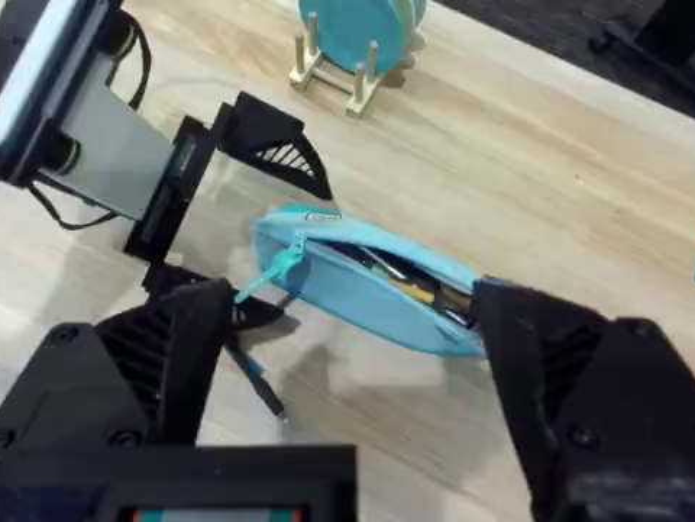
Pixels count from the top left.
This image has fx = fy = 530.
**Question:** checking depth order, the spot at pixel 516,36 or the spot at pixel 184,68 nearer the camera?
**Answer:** the spot at pixel 184,68

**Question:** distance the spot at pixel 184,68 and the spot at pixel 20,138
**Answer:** 36.4 centimetres

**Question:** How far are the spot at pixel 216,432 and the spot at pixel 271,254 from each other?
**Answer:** 16.6 centimetres

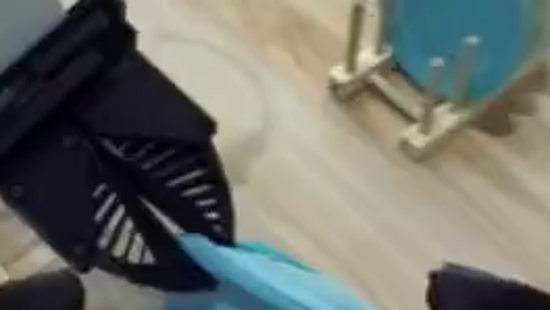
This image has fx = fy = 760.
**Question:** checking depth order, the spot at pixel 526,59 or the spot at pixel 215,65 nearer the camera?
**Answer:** the spot at pixel 526,59

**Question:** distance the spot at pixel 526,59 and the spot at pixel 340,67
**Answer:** 11.9 centimetres

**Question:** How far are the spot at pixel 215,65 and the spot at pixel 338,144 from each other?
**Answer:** 10.9 centimetres

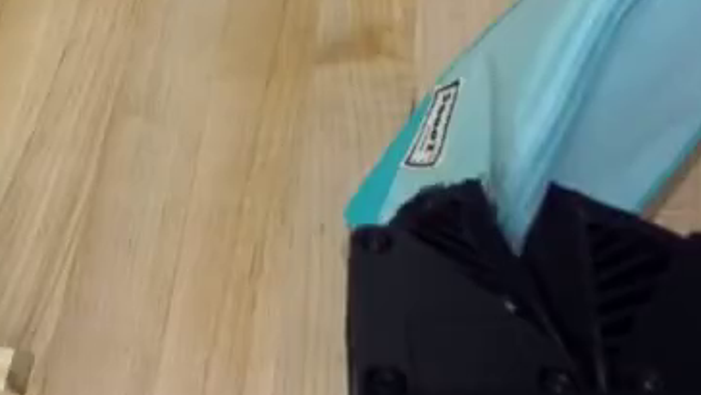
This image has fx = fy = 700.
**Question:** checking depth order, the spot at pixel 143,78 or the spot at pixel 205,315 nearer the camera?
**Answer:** the spot at pixel 205,315

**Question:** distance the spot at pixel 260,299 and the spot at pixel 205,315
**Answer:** 2.3 centimetres

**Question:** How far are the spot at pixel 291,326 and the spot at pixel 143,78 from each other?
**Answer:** 13.9 centimetres

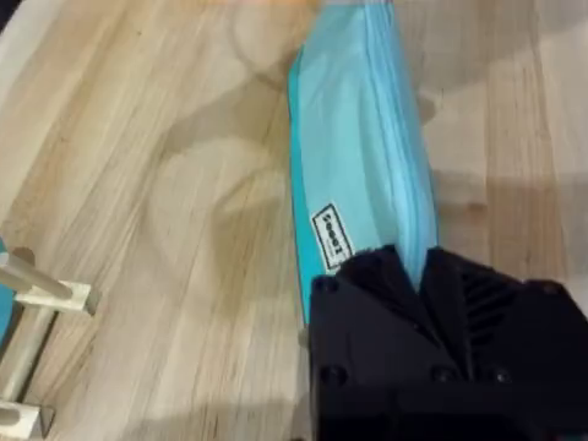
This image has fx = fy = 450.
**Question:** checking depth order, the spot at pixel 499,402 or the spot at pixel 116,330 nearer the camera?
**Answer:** the spot at pixel 499,402

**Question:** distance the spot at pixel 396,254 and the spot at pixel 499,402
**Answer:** 8.0 centimetres

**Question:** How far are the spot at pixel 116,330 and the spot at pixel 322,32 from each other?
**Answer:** 20.8 centimetres

